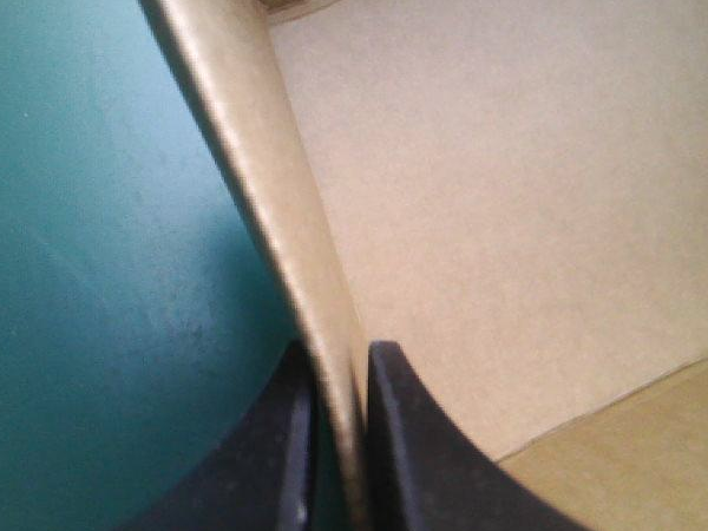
distance from the surface at (381, 443) to the surface at (377, 362) is roughly 1.8 cm
The camera is separated from the surface at (323, 351) by 10.4 cm.
Looking through the camera, the surface at (381, 443) is about 9.2 cm away.
From the look of it, the surface at (286, 402) is 9.2 cm from the camera.
The picture puts the surface at (255, 415) at a depth of 8.9 cm.
The distance between the lens and the surface at (379, 420) is 9.4 cm.
